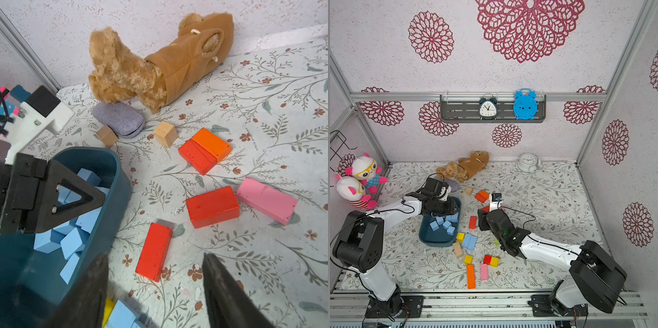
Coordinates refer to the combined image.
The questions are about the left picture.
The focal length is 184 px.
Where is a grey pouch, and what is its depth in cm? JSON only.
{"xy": [118, 119], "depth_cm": 37.2}
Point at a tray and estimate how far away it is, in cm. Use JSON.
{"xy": [9, 272], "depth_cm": 27.9}
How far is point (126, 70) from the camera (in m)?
0.301
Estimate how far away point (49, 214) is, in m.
0.178
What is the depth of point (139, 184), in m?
0.318
